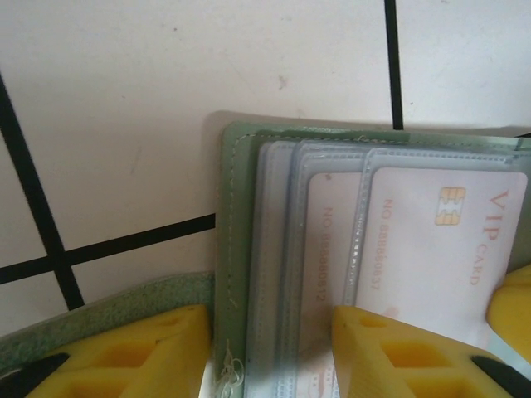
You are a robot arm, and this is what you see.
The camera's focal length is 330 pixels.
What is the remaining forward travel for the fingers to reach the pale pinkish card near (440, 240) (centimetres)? About 1.4 cm, forward only.
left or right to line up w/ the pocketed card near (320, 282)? Hmm, right.
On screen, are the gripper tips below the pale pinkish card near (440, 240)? Yes.
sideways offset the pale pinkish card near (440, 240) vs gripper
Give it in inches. Best guess: 2.0 in to the right.
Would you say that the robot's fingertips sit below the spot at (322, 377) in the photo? No.
